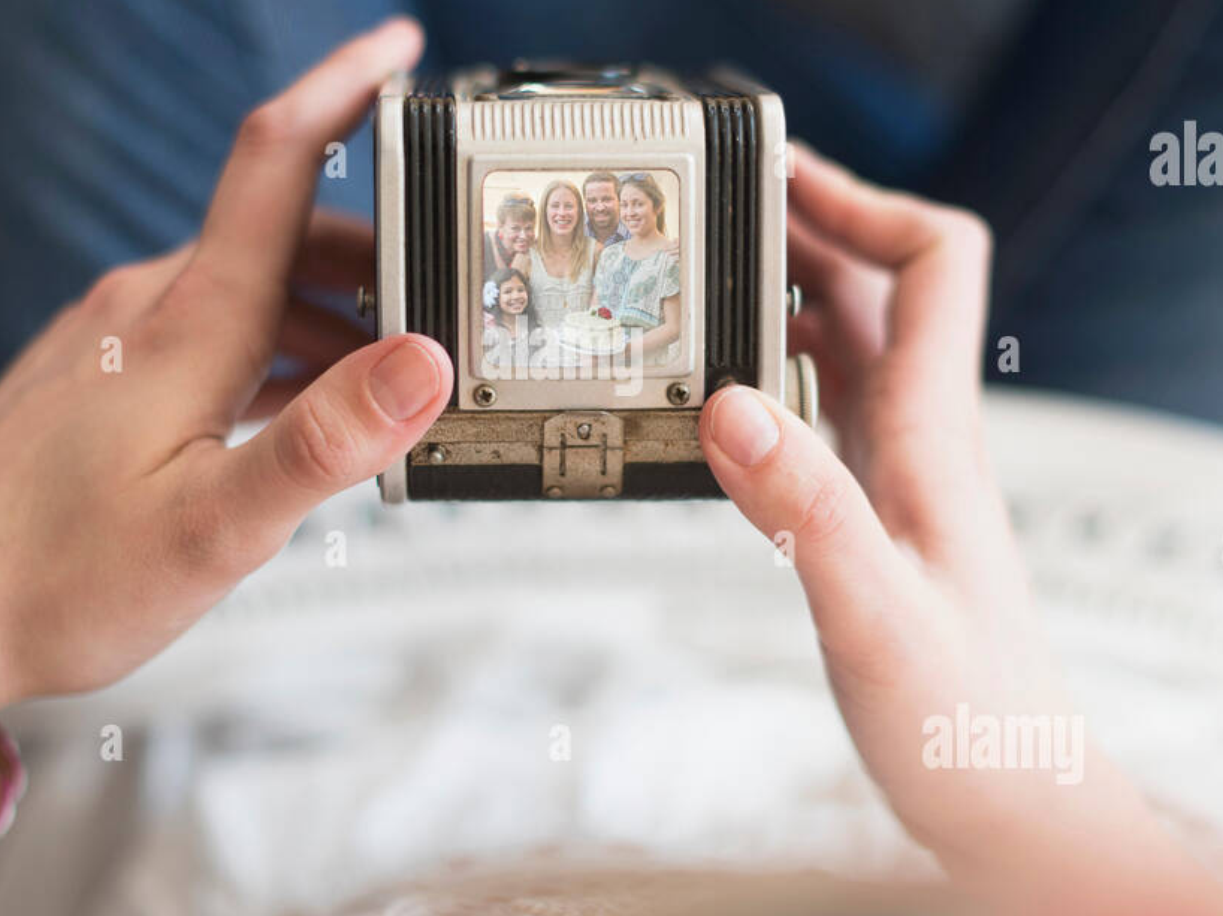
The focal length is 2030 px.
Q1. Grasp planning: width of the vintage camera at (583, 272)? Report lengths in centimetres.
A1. 8.4 cm

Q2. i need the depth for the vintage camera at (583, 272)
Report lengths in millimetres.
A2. 393 mm

